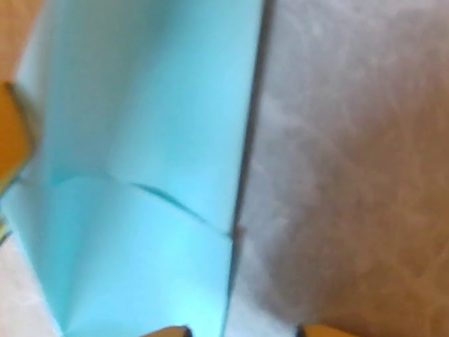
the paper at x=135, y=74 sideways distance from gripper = Left by 2.5 centimeters.
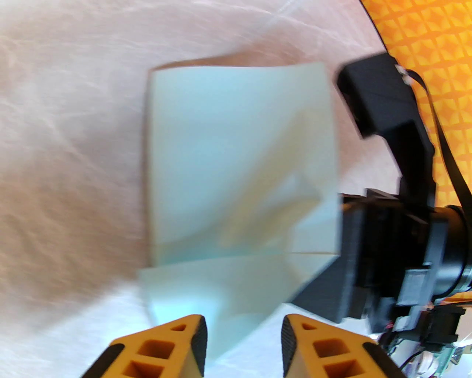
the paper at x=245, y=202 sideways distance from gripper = Right by 1.4 centimeters.
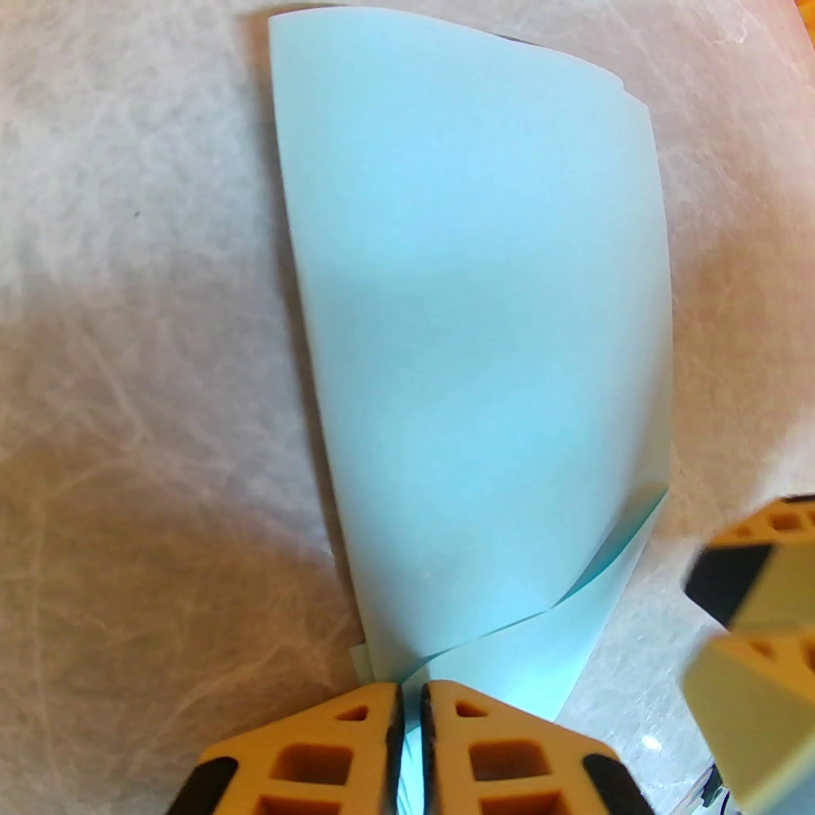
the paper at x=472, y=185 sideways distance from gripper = Right by 1.9 centimeters.
